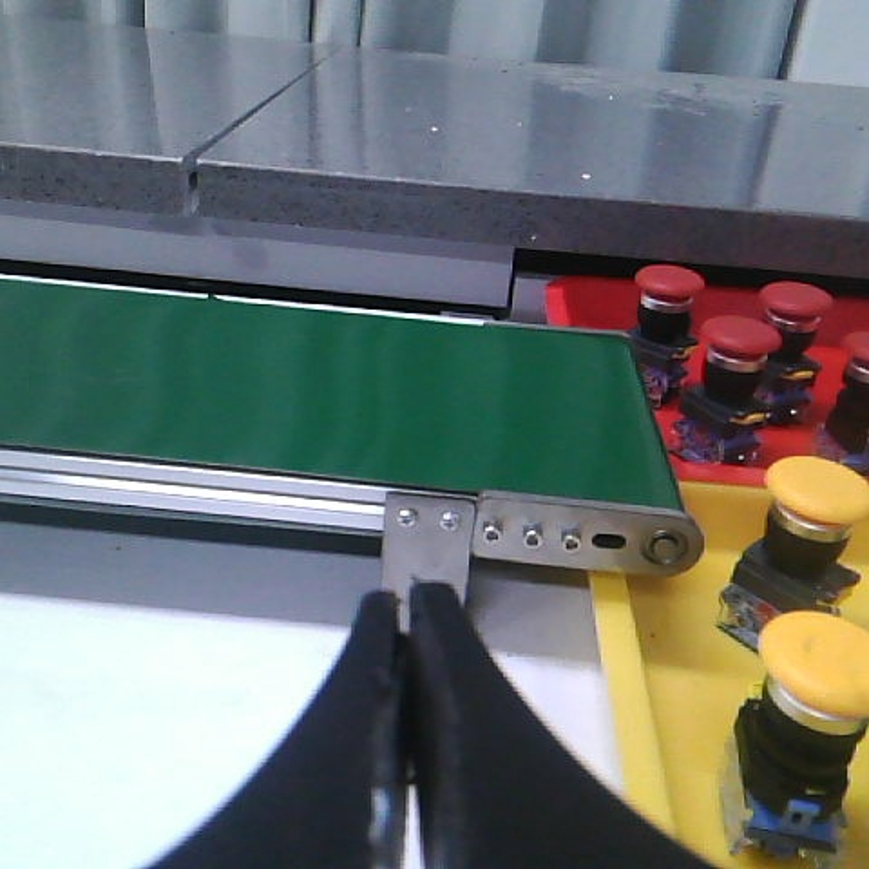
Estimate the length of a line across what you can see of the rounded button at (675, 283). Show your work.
Actual size: about 3.6 cm
Opposite edges: (636, 283), (703, 283)
Apparent size = 703 - 636 = 67 px
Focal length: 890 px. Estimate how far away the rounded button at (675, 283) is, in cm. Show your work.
Depth = focal length * actual size / apparent size = 890 * 3.6 / 67 = 47.8 cm
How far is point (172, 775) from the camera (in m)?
0.296
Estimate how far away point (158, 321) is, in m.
0.433
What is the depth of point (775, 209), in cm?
57.8
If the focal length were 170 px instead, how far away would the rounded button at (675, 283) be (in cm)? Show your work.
Depth = focal length * actual size / apparent size = 170 * 3.6 / 67 = 9.1 cm
